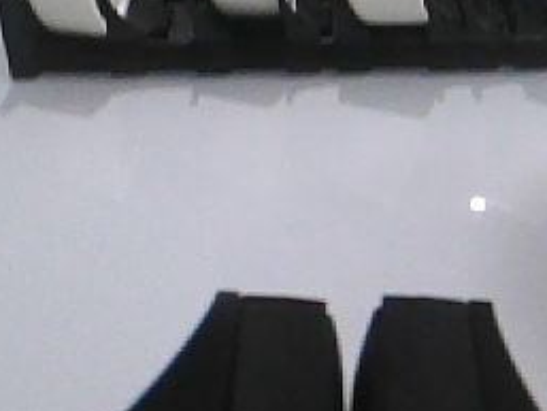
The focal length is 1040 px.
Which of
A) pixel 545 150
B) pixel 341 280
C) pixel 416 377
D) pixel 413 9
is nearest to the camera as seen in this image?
pixel 416 377

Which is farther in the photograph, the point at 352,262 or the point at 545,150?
the point at 545,150

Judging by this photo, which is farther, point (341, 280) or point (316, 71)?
point (316, 71)

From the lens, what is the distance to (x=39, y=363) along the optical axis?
0.494m

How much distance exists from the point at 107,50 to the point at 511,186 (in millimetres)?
286

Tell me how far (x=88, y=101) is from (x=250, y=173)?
14.0cm

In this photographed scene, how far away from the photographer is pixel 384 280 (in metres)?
0.526

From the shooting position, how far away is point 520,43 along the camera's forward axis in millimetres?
674

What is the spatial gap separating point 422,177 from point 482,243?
6.7 cm

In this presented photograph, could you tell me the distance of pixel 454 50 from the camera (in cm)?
68.0

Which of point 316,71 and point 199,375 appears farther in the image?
point 316,71

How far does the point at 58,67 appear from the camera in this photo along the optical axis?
708mm

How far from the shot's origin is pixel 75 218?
58.2 centimetres

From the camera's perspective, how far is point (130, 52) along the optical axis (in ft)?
2.291

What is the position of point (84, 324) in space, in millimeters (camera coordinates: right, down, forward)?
(-90, 56, 512)

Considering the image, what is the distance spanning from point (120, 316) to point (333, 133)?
192 mm

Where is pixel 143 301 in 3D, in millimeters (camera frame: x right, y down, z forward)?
(-63, 47, 524)

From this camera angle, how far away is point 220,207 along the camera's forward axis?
584 millimetres

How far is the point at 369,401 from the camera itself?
102 mm

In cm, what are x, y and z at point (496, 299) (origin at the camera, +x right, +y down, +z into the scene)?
(10.9, 4.6, 50.9)

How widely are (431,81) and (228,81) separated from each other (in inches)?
5.31

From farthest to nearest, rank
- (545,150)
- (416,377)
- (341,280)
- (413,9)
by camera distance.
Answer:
1. (413,9)
2. (545,150)
3. (341,280)
4. (416,377)

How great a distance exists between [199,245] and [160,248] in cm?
2.0
